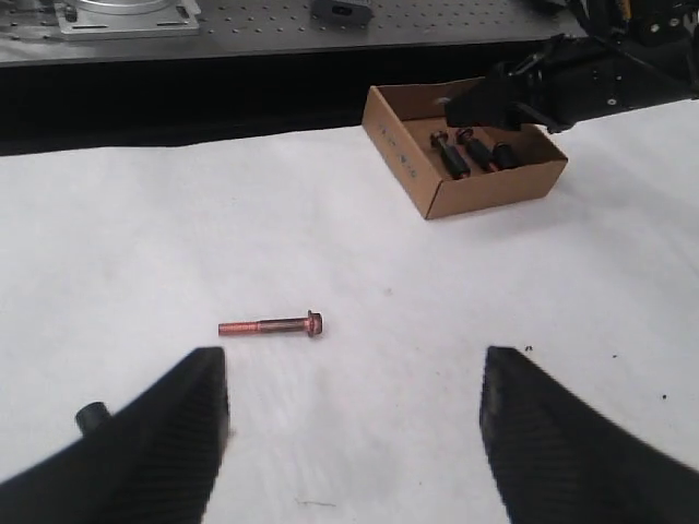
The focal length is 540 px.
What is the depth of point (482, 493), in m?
0.344
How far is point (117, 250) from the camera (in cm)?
41.9
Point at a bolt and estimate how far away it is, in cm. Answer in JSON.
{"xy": [270, 325], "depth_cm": 38.7}
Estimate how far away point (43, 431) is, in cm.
32.2
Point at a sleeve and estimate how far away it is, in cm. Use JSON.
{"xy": [91, 415], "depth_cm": 31.8}
